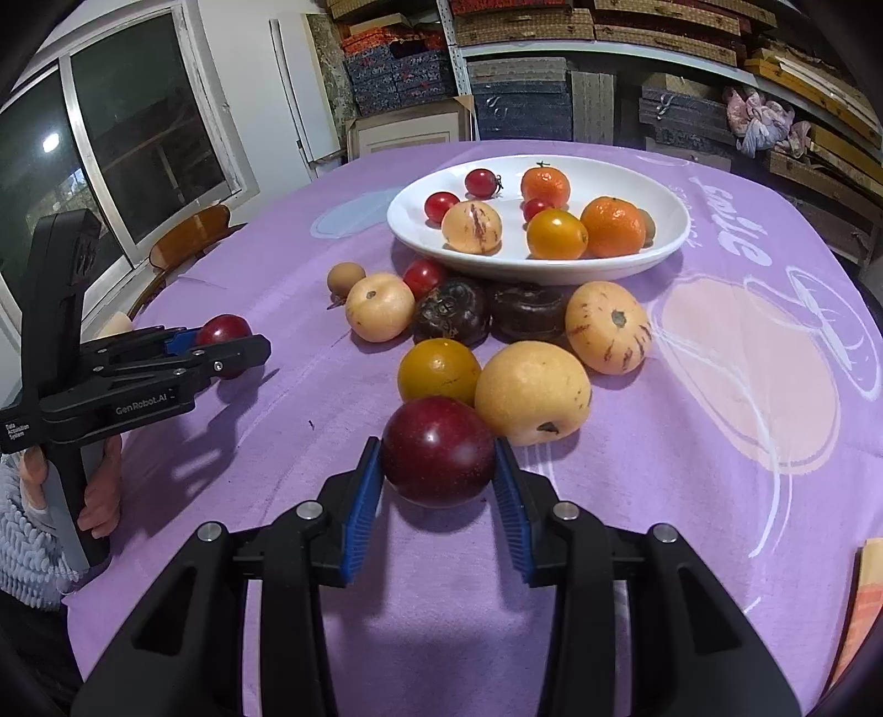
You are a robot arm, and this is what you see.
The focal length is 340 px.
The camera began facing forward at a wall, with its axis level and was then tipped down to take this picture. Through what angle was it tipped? 45 degrees
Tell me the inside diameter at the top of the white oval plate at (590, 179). 251 millimeters
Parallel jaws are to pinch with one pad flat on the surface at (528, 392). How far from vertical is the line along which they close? 40 degrees
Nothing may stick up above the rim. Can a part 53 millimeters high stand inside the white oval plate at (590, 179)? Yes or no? No
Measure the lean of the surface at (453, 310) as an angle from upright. 75 degrees
